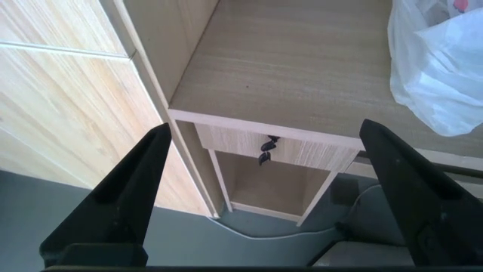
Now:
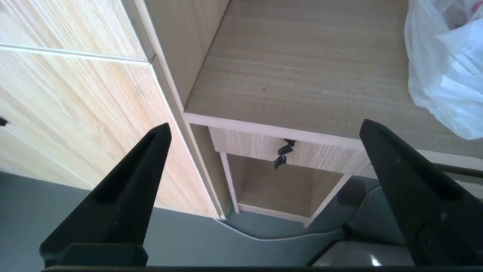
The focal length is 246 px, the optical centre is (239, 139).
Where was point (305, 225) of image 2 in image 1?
[297, 224]
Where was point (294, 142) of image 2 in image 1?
[278, 138]
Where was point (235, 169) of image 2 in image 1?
[225, 167]
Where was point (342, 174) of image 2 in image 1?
[329, 172]
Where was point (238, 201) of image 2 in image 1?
[231, 199]
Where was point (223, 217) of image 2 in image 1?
[216, 216]
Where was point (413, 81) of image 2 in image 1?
[394, 78]
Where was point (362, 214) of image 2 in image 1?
[355, 214]
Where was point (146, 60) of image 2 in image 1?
[126, 56]
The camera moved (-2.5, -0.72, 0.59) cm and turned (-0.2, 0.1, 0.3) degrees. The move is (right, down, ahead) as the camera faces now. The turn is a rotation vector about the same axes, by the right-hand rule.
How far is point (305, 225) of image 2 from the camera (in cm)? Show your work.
Match in image 1: (297, 224)
Lens distortion: small
Without the rotation = (297, 224) rotated by (0.2, -0.1, -0.3) degrees = (297, 223)
Disparity in x = 297 − 305 = -8 px, too small to triangulate
Depth ≈ 86.9 cm
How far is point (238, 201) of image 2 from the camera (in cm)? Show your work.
Match in image 1: (231, 199)
Lens distortion: small
Without the rotation = (231, 199) rotated by (0.2, -0.1, -0.3) degrees = (231, 198)
Disparity in x = 231 − 238 = -7 px, too small to triangulate
Depth ≈ 82.8 cm
